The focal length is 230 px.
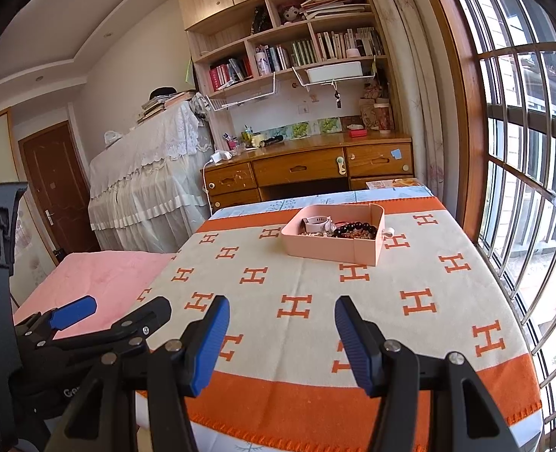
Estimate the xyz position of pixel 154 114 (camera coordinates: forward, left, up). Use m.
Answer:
(1.458, 0.946, 0.868)

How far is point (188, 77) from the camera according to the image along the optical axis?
1.232 metres

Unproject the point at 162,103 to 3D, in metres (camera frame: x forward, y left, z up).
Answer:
(1.391, 0.854, 0.921)

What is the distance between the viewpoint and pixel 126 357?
0.077 meters

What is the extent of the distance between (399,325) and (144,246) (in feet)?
6.070

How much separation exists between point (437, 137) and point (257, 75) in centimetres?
107.6

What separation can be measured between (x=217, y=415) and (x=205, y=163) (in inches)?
59.78

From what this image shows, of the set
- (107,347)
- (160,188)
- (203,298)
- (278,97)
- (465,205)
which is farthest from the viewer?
(278,97)

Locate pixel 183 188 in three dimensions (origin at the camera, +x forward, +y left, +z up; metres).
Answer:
(1.360, 0.591, 0.240)

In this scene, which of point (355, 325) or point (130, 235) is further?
point (130, 235)

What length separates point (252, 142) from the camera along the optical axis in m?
1.522

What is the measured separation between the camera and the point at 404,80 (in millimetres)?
788

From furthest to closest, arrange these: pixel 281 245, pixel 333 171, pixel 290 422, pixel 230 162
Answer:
1. pixel 230 162
2. pixel 333 171
3. pixel 281 245
4. pixel 290 422

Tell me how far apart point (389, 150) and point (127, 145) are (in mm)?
1906

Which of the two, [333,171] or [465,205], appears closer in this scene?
[465,205]

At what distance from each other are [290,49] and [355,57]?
48.0cm

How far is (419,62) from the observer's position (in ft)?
2.278

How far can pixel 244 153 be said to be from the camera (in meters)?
1.398

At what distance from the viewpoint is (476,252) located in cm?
29.0

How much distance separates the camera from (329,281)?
1.145ft

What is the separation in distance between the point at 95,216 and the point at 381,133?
251.0 centimetres

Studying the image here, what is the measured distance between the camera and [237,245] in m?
0.523
